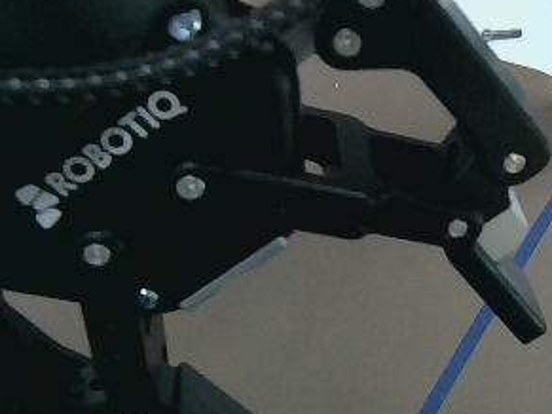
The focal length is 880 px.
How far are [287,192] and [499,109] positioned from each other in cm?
4.7

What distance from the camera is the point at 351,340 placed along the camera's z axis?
1.852ft

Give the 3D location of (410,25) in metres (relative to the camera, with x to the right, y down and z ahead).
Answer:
(0.025, -0.034, 0.164)

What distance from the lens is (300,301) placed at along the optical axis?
0.588 meters

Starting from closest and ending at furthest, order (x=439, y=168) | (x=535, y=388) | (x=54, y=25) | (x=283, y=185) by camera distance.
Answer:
1. (x=54, y=25)
2. (x=283, y=185)
3. (x=439, y=168)
4. (x=535, y=388)

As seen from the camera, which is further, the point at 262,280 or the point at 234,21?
the point at 262,280

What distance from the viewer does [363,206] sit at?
18.4 cm

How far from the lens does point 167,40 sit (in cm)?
15.7

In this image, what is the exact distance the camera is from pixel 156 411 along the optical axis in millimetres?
205

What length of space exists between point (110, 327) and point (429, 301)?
413 millimetres

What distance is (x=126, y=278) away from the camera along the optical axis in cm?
18.3

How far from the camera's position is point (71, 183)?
0.169 m

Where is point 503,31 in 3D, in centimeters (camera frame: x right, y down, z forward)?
(23.2, -17.9, 88.4)

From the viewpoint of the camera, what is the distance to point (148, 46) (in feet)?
0.513

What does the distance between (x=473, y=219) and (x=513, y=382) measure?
0.373 metres

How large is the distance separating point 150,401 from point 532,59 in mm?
736

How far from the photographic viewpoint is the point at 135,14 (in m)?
0.154

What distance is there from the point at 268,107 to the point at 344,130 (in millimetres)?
37

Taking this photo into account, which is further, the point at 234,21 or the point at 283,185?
the point at 283,185

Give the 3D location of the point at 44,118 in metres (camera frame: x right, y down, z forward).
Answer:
(-0.041, -0.015, 0.161)

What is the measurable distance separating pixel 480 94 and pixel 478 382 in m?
0.395

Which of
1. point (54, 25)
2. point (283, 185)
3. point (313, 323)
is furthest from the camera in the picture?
point (313, 323)
